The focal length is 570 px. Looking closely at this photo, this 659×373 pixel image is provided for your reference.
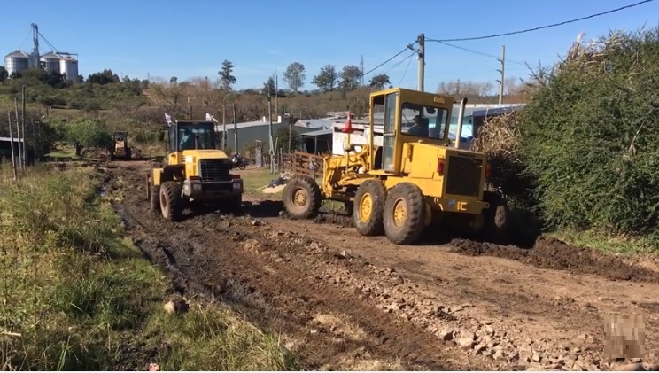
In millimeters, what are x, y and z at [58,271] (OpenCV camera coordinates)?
(-3472, 1091, 7324)

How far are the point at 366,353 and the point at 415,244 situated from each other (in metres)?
5.84

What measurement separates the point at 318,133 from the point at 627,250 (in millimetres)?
29772

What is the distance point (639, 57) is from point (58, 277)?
37.3 feet

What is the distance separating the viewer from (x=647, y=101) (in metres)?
10.0

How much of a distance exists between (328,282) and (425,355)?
2.93m

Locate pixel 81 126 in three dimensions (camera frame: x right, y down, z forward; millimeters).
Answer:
(-20835, -5051, 47875)

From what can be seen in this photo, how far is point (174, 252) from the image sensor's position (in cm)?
1069

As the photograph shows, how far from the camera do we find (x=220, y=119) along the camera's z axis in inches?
2709

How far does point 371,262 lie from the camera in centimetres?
918

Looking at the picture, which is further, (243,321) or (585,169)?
(585,169)

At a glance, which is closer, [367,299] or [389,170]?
[367,299]

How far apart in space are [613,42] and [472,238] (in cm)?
557

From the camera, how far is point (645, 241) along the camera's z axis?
391 inches

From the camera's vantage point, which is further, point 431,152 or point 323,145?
point 323,145

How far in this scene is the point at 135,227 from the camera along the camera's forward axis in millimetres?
13367

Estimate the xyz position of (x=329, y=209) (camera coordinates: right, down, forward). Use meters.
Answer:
(-0.01, 0.64, 15.83)

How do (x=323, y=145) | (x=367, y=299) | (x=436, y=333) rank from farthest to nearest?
(x=323, y=145) → (x=367, y=299) → (x=436, y=333)

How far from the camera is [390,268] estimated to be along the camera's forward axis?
28.4 feet

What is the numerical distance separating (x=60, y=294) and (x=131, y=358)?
155 cm

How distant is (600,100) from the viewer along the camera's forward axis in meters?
10.6

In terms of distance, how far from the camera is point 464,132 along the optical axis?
21.5 meters

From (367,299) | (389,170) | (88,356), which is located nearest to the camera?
(88,356)
